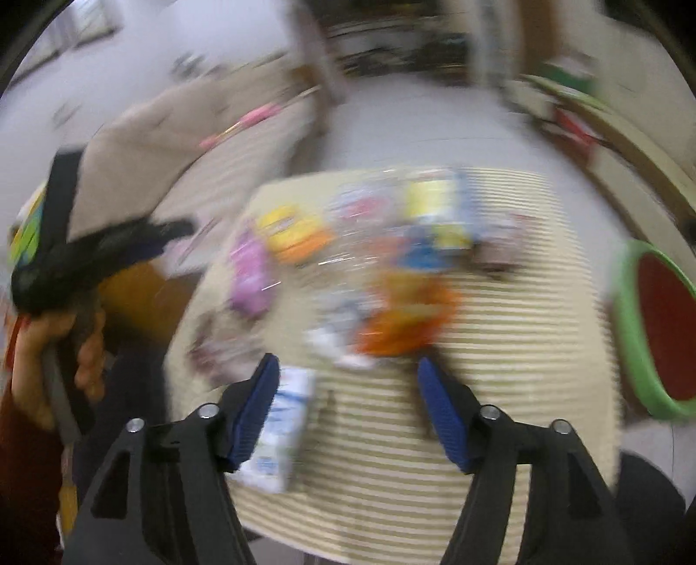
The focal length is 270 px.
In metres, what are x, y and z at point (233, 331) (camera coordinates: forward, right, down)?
(0.309, -0.141, 0.047)

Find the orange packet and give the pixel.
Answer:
(409,317)

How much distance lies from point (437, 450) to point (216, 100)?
184.4cm

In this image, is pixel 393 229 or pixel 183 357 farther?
pixel 183 357

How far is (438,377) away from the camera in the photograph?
9.9 cm

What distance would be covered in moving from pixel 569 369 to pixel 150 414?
1.515ft

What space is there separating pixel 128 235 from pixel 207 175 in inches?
36.33

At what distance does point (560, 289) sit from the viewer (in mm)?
231

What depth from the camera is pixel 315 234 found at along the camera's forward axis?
314 mm

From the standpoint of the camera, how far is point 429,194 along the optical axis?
0.28 metres

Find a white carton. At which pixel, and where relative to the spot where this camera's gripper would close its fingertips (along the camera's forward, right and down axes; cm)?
(283, 430), offset (5.7, -5.1, 7.0)

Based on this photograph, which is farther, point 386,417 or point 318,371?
point 318,371

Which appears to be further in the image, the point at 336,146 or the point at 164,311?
the point at 336,146

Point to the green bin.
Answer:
[630,343]

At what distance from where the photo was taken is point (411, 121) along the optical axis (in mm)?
1591

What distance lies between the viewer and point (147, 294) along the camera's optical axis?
1.120ft

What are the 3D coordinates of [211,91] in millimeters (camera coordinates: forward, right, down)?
(1118, -827, -1238)

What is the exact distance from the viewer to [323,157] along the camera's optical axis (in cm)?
149.6

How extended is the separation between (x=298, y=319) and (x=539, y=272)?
0.937ft

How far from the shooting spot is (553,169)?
98.9 centimetres
